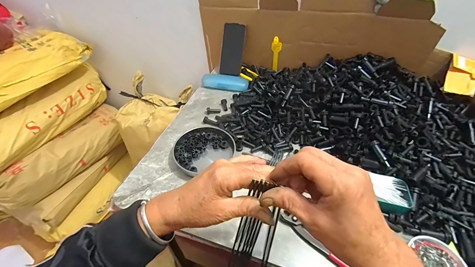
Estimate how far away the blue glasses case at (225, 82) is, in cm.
71.6
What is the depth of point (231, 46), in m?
0.755
